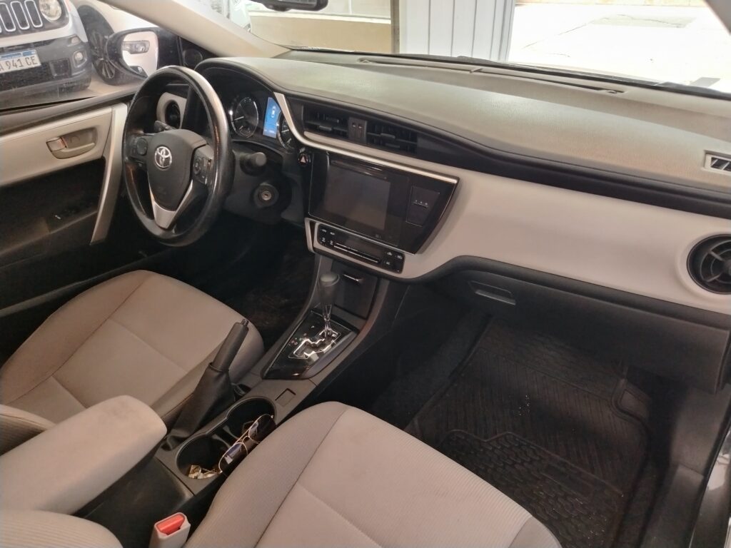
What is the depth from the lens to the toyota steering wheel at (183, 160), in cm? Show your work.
Opposite edges: (175, 65), (175, 246)
Real size across the view ≈ 39.4 cm
Size in the image = 246 − 65 = 181 px
Focal length ≈ 510 px
Depth = focal length × real size ÷ size in the image = 510 × 39.4 ÷ 181 = 111.0 cm
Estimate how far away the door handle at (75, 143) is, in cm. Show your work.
Opposite edges: (48, 149), (97, 133)
Real size across the view ≈ 12.7 cm
Size in the image = √((97 − 48)² + (149 − 133)²) = 52 px
Depth = focal length × real size ÷ size in the image = 510 × 12.7 ÷ 52 = 124.6 cm
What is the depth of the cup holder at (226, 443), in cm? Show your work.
Opposite edges: (182, 474), (273, 403)
Real size across the view ≈ 21.6 cm
Size in the image = √((273 − 182)² + (474 − 403)²) = 115 px
Depth = focal length × real size ÷ size in the image = 510 × 21.6 ÷ 115 = 95.8 cm
